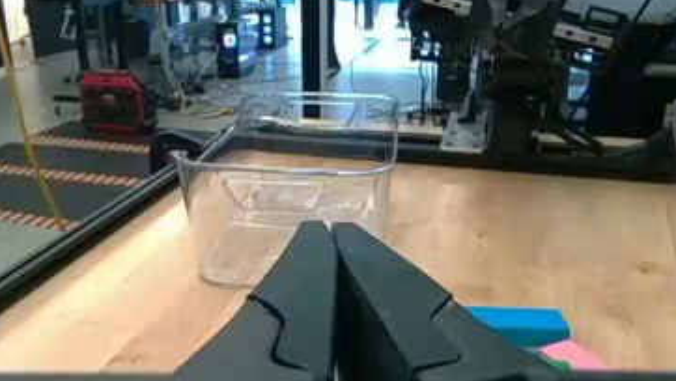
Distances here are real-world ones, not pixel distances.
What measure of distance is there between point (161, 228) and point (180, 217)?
0.094ft

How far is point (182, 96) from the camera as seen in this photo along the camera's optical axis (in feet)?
13.243

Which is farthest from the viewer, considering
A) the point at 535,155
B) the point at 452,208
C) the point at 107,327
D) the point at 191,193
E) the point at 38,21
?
the point at 38,21

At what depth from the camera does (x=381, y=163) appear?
2.487 feet

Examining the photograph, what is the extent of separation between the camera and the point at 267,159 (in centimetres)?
75.6

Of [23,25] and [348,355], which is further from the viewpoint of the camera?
[23,25]

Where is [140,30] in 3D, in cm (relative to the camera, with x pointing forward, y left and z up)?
(421.9, 143.4, 116.2)

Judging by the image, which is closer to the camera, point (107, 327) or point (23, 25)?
point (107, 327)

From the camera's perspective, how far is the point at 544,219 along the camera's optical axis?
0.610m

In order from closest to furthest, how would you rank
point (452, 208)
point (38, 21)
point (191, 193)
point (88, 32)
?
point (191, 193), point (452, 208), point (88, 32), point (38, 21)

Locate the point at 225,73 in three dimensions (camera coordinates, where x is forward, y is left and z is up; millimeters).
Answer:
(4675, 896, 922)

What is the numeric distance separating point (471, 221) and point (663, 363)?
22.4cm

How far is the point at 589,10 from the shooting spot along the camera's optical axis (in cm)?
57.0

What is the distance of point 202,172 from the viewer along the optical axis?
452 mm

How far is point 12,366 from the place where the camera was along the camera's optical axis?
375 mm

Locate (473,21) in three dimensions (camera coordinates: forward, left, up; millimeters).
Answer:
(570, -124, 157)

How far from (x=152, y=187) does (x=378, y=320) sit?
23.56 inches

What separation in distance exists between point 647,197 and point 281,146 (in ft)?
1.343

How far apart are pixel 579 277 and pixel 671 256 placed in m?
0.097

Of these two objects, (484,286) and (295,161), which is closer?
(484,286)

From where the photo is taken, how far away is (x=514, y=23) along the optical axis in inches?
21.12

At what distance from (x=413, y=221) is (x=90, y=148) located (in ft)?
10.591

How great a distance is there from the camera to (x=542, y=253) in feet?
1.796
